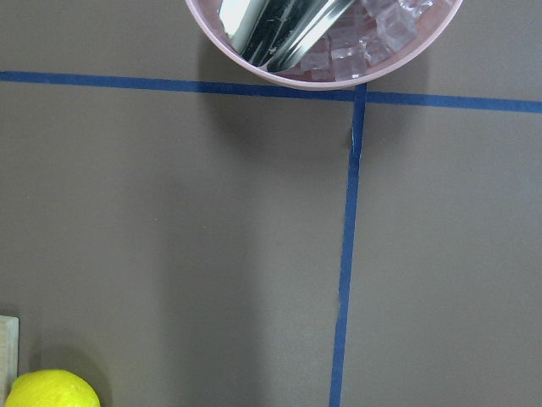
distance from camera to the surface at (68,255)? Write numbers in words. thirty-seven centimetres
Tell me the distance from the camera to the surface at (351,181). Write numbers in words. thirty-five centimetres
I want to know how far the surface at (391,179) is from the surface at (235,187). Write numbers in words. fourteen centimetres
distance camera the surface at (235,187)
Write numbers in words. thirty-six centimetres
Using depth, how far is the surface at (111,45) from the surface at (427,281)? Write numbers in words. thirty-six centimetres
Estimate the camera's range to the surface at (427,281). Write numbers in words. thirty-five centimetres
